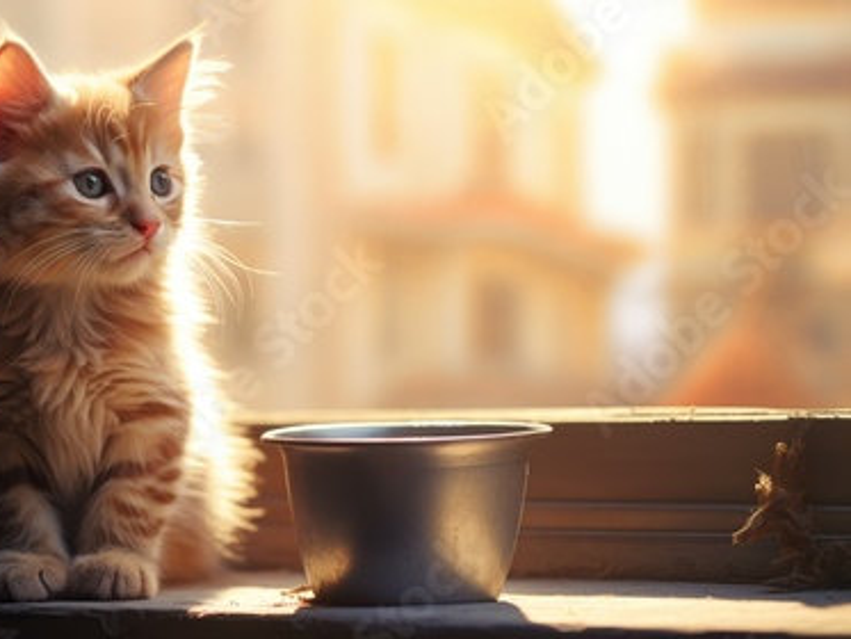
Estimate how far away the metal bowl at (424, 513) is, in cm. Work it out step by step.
Edge pixels: (261, 435), (546, 435)
Physical size ≈ 10.1 cm
Size in the image = 546 - 261 = 285 px
Focal length ≈ 2400 px
Depth = focal length · physical size / size in the image = 2400 · 10.1 / 285 = 85.1 cm
